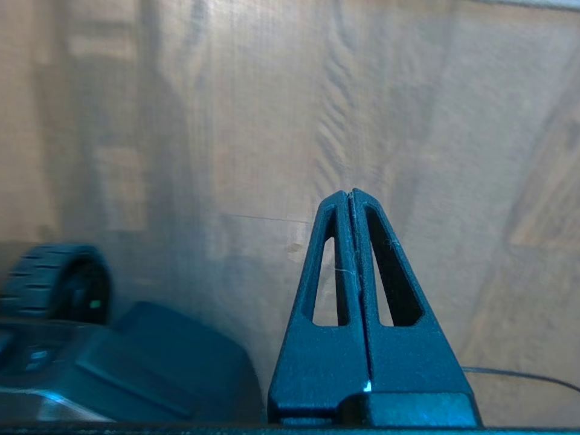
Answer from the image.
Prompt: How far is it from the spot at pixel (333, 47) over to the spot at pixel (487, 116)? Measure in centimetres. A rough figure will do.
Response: Around 19 centimetres.

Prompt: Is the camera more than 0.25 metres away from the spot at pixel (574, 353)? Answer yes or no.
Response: yes

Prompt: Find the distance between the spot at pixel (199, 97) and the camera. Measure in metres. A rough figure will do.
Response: 0.44 metres or so.

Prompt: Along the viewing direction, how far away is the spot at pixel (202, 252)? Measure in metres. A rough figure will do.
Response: That's 0.54 metres.

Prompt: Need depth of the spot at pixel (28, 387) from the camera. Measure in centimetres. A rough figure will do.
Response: Around 32 centimetres.

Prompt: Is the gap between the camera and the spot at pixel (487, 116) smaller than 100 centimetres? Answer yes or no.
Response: yes

